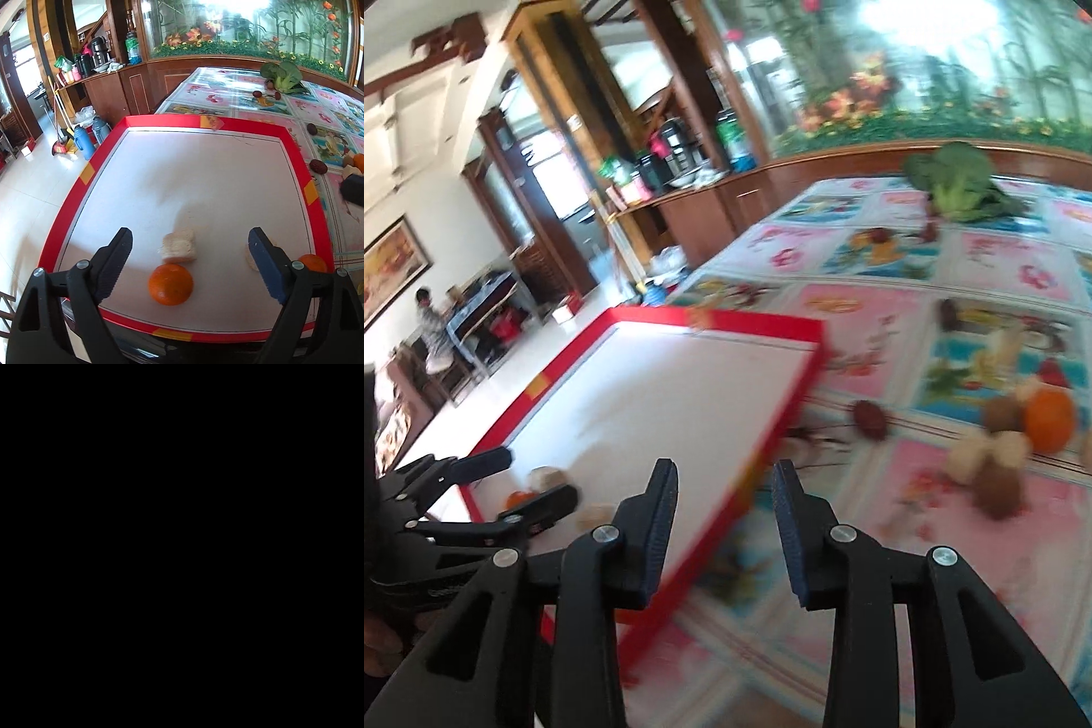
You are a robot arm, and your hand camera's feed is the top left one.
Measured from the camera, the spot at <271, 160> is 21.0 centimeters away.
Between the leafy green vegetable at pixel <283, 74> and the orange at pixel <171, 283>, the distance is 53.7 centimeters.
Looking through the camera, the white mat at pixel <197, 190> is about 18.6 centimeters away.
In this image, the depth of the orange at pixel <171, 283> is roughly 9.9 centimeters.
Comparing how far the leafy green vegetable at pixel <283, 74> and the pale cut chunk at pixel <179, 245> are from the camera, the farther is the leafy green vegetable.
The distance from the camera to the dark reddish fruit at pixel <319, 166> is 18.5 centimeters.
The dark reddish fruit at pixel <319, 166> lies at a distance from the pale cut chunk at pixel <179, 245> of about 21.6 centimeters.
